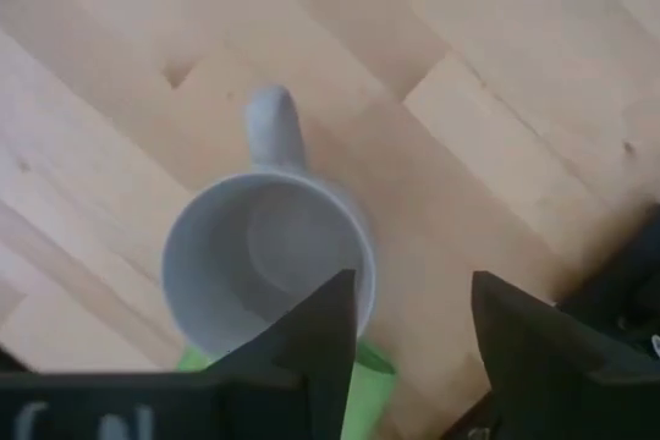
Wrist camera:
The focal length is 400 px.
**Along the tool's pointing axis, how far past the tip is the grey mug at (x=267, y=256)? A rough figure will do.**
About 13cm along the axis.

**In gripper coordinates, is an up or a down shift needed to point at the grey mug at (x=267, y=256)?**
Go down.

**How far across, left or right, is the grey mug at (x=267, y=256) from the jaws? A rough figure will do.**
Estimate: 9cm to the left.

